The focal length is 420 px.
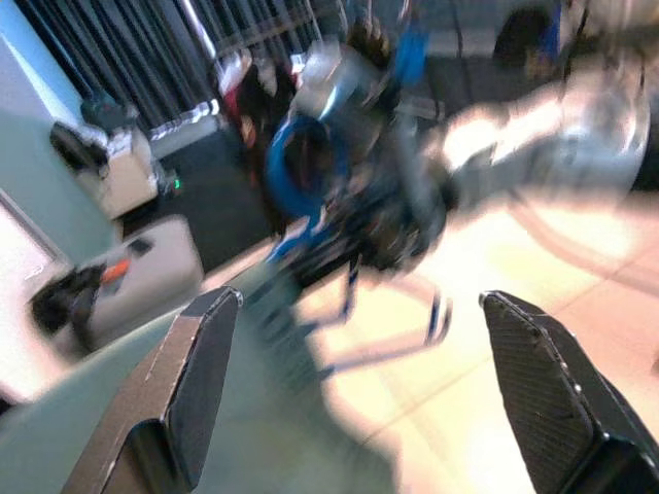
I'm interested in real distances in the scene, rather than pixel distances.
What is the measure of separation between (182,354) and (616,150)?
0.340 meters

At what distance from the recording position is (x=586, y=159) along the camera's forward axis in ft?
1.023

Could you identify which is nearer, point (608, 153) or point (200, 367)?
point (200, 367)

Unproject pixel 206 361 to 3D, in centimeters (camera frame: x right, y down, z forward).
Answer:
(-2.6, 2.4, 8.5)

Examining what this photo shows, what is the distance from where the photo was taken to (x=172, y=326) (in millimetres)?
88

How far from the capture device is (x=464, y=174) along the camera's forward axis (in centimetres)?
30.3

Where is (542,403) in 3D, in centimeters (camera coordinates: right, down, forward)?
(4.1, 3.1, 8.2)

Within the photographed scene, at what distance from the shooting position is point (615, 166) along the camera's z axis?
0.309 meters

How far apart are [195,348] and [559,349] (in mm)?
71

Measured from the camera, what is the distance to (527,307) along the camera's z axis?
10.0 centimetres

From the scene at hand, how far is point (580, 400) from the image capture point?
0.072 meters

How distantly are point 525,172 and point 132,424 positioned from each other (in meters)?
0.320

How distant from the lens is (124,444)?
0.064 metres

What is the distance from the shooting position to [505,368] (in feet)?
0.336

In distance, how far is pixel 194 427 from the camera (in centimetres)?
7.7

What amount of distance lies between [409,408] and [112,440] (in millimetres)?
1063

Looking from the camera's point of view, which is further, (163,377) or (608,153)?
(608,153)

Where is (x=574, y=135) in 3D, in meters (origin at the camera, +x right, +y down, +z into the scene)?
(0.179, -0.082, 0.311)

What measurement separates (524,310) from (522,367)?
13 mm
